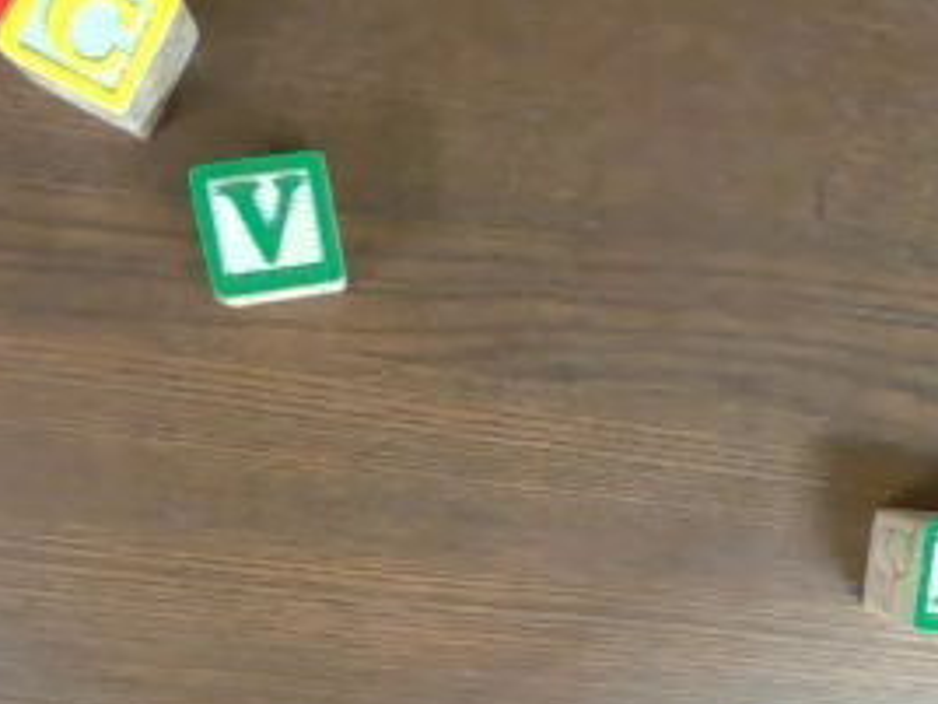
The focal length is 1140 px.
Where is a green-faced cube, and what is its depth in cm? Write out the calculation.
Pixel: (260, 194)
Edges: (256, 159), (281, 300)
Size in the image = √((281 − 256)² + (300 − 159)²) = 143 px
Real size ≈ 3.2 cm
Distance from the camera = focal length × real size / size in the image = 1140 × 3.2 / 143 = 25.5 cm
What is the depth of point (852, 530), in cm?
32.7
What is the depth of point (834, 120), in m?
0.314
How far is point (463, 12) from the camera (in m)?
0.291
